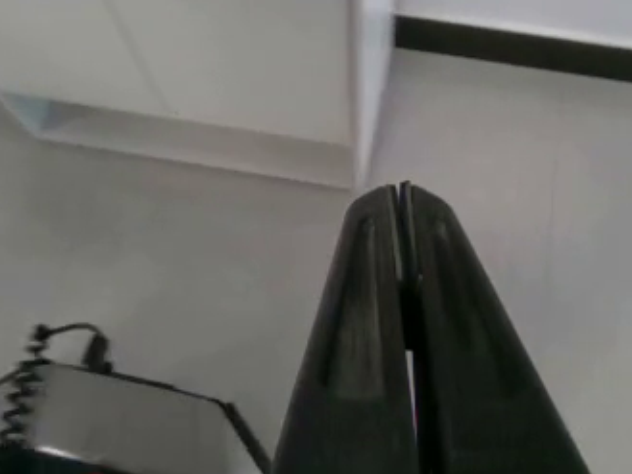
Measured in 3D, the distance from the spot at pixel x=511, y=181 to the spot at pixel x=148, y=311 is 667mm.
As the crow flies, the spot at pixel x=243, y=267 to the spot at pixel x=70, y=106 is 424mm.
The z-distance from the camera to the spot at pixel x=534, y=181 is 1094mm.
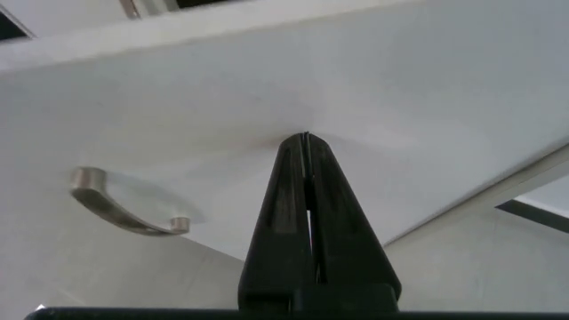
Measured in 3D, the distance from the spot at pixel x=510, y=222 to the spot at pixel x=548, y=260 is 132mm.
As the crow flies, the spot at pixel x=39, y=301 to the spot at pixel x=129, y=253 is 313mm.
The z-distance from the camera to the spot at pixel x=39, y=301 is 955mm.
